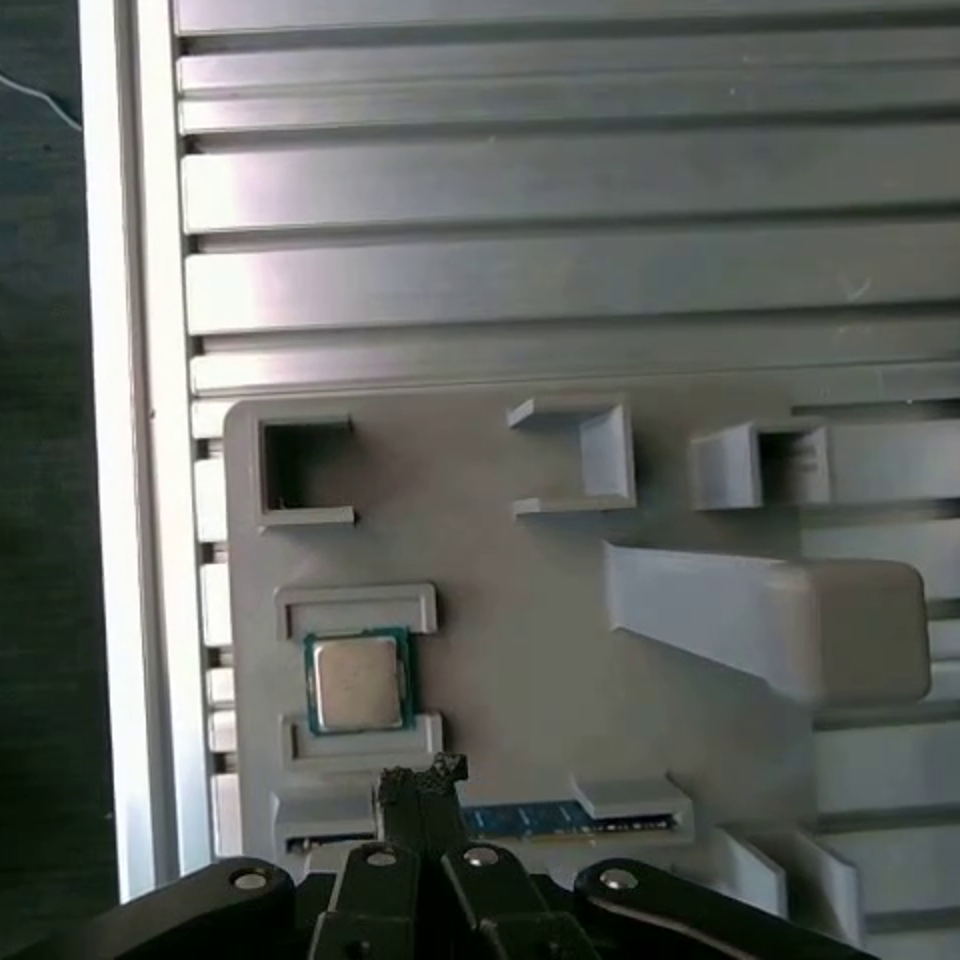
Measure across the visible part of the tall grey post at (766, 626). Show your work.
Physical span ≈ 2.8 cm
Endpoints: (763, 681), (770, 558)
Span in the image = √((770 - 763)² + (681 - 558)²) = 123 px
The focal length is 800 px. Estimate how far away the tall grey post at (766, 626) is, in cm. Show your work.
Depth = focal length · physical span / span in the image = 800 · 2.8 / 123 = 18.2 cm
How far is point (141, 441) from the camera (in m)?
0.306
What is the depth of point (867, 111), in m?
0.317
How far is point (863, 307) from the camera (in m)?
0.314
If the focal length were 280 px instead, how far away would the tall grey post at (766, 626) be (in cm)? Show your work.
Depth = focal length · physical span / span in the image = 280 · 2.8 / 123 = 6.4 cm
